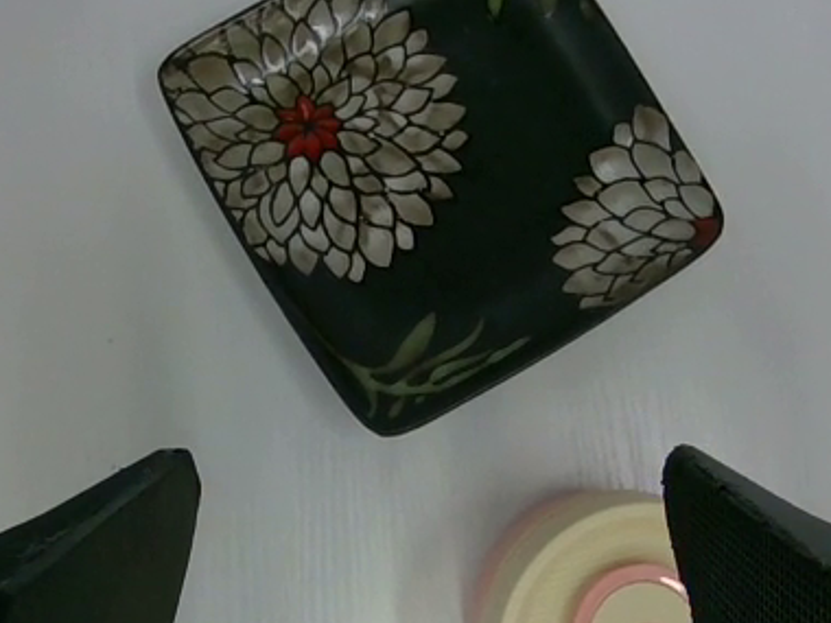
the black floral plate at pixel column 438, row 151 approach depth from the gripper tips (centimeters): 23.8
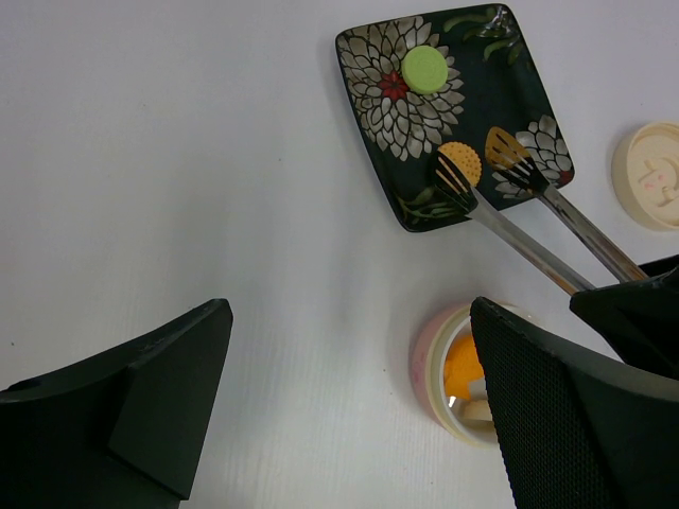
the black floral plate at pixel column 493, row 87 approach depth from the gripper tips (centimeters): 30.4
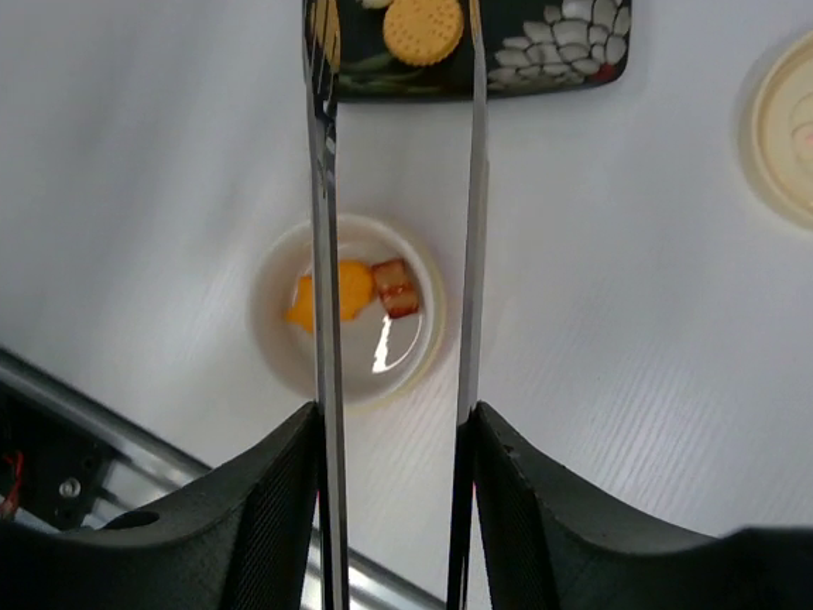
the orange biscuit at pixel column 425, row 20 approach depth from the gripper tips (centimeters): 27.6
